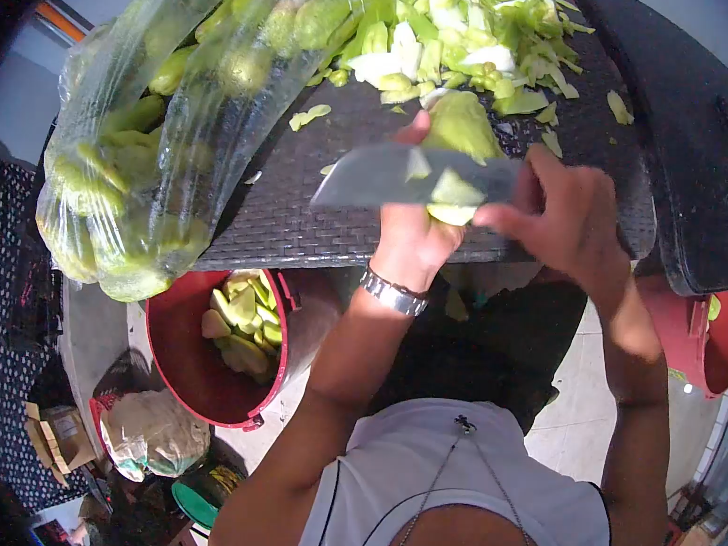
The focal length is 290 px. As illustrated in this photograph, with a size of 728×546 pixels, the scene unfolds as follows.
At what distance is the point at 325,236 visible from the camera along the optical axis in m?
0.337

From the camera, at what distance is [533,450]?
0.896 m

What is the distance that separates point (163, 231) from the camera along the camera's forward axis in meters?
0.245

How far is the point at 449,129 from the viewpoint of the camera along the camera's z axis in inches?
7.89

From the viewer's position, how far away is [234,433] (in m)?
1.068

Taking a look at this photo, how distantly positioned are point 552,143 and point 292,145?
33.8cm

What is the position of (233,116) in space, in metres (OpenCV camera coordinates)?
(-0.151, -0.172, 0.267)

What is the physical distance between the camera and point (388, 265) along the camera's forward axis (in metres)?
0.258

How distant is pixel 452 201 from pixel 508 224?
49 millimetres

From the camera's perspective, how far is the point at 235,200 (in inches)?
14.47

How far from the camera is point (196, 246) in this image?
309 millimetres

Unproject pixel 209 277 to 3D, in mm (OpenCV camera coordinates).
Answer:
(-501, 13, 845)

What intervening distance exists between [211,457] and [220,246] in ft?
4.239

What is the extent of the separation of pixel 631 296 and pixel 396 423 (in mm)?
326

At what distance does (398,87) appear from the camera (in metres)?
0.312

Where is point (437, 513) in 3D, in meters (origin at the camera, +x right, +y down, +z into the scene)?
(0.046, 0.174, 0.151)
